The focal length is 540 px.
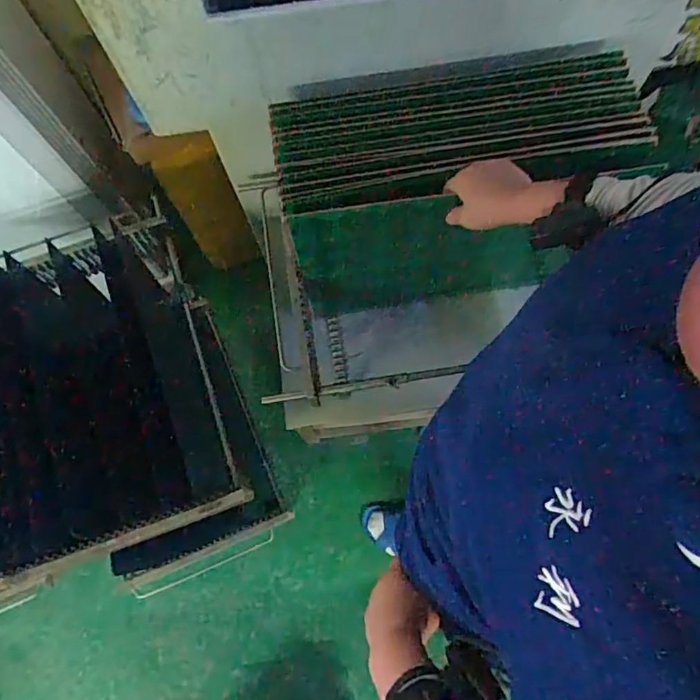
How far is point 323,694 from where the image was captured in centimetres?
136.8

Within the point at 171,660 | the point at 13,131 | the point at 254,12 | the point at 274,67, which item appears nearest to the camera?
the point at 254,12

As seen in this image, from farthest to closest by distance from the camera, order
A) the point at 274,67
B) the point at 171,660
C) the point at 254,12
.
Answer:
the point at 171,660 → the point at 274,67 → the point at 254,12

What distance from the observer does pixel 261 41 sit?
30.18 inches

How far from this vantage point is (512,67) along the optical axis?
2.566ft

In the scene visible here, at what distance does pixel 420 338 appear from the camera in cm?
111.1

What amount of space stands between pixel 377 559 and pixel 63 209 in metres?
1.202

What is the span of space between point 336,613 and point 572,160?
1.243 meters

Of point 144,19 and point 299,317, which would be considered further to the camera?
point 299,317

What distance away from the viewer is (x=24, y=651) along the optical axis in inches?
57.79

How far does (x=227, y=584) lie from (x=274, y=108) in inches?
47.86

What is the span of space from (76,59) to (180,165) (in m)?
0.492

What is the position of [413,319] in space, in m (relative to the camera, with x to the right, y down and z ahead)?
(0.128, -0.062, 1.099)

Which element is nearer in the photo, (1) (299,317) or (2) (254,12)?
(2) (254,12)

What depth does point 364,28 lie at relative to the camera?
754mm

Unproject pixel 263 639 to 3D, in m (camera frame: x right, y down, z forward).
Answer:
(-0.225, 0.756, 1.420)

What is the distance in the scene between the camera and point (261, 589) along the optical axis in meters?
1.470

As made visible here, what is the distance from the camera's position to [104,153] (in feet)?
4.462

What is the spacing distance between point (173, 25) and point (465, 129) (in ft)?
1.384

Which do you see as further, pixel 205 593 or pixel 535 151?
pixel 205 593

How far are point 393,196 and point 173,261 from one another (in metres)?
0.636

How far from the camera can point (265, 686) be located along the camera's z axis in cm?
138.6

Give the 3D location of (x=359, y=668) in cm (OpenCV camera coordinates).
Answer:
(2.4, 81.3, 138.7)
